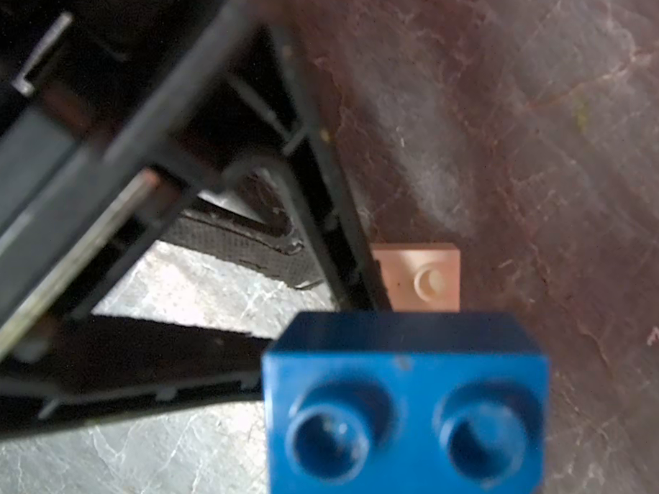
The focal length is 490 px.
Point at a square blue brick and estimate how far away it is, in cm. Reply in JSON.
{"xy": [404, 476], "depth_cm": 5.5}
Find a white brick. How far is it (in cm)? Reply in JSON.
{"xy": [419, 278], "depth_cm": 12.9}
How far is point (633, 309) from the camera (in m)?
0.150
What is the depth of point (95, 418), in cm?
7.1
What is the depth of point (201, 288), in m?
0.152
